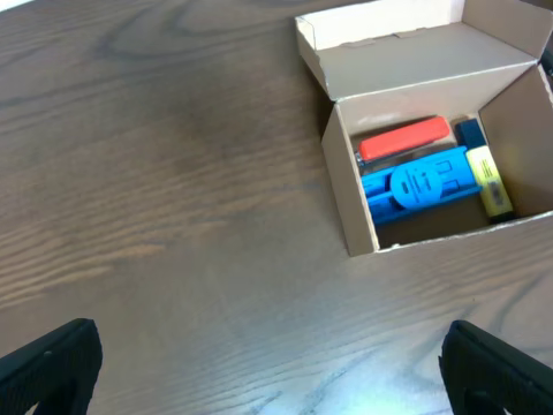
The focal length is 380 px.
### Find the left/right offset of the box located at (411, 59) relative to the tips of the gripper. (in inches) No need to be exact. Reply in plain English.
6 inches to the right to line up with the box located at (411, 59).

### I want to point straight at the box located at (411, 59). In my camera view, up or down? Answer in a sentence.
Camera frame says up.

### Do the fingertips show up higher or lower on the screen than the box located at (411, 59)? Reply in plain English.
In the frame, the fingertips appear lower than the box located at (411, 59).

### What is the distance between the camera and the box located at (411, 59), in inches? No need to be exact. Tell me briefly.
15 inches, roughly.

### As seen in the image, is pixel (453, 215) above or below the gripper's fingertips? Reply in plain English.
Pixel (453, 215) appears above the gripper's fingertips in the image.

